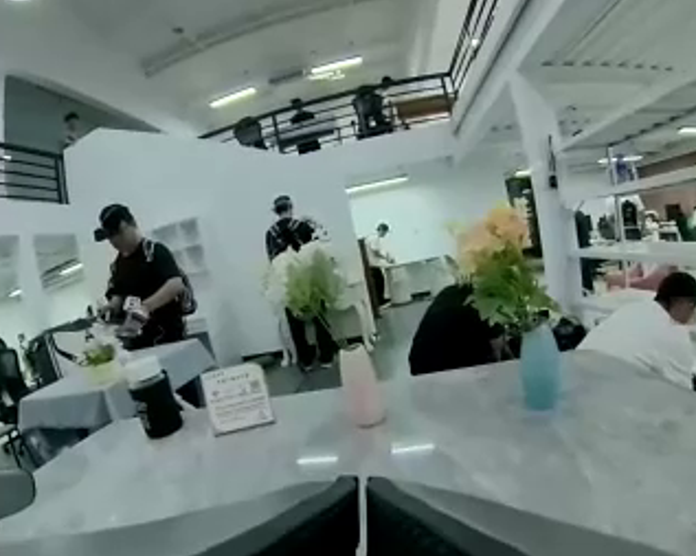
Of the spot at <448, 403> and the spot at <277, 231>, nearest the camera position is the spot at <448, 403>.
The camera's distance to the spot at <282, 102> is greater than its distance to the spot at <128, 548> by 5.97 m.
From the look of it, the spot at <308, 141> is 5.22 m from the camera.
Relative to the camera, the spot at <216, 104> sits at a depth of 6.29 m.
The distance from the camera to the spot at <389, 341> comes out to 3.66 m.
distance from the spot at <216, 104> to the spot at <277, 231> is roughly 4.85 m
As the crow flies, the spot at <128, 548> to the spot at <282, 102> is 7.15 m.
